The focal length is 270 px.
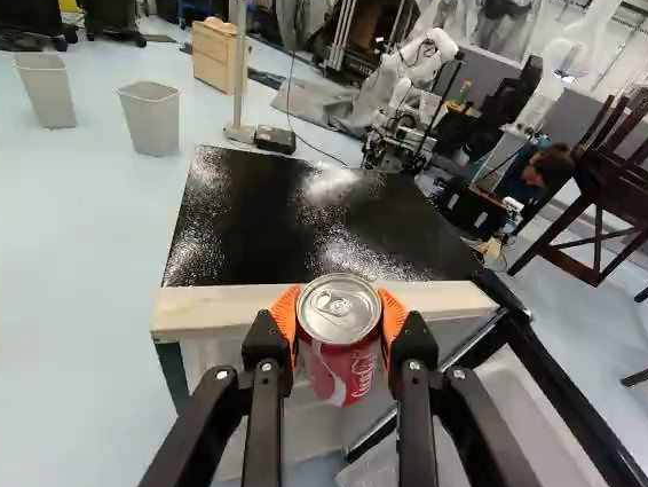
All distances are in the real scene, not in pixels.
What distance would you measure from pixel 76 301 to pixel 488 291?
4.469 feet

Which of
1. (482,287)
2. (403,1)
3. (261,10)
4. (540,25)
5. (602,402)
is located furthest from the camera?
(261,10)

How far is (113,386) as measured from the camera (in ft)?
2.91

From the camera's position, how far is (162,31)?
4813 mm

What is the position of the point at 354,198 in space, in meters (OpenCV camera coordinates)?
(0.059, -0.084, 0.518)

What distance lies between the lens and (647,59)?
4203 millimetres

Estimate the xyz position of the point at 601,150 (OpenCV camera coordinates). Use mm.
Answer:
(1737, -583, 1588)

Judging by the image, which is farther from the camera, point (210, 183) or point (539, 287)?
point (539, 287)

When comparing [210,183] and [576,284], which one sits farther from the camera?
[576,284]

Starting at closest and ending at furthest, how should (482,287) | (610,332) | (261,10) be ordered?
1. (482,287)
2. (610,332)
3. (261,10)

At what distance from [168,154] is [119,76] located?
1.67 m

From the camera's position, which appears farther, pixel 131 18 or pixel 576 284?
pixel 131 18

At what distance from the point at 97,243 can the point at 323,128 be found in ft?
8.20

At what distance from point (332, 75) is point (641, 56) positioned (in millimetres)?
5402

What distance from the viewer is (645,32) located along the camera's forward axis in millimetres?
4100

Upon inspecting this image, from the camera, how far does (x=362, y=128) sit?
3051mm

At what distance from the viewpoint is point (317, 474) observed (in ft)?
2.68

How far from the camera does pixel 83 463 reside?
727mm

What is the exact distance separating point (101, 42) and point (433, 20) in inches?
157.39

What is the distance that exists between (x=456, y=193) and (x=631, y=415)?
1466mm

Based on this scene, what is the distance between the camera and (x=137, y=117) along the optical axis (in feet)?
5.83

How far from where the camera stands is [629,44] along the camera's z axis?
168.68 inches

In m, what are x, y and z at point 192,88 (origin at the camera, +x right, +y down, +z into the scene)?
(-1.429, -1.695, 3.166)
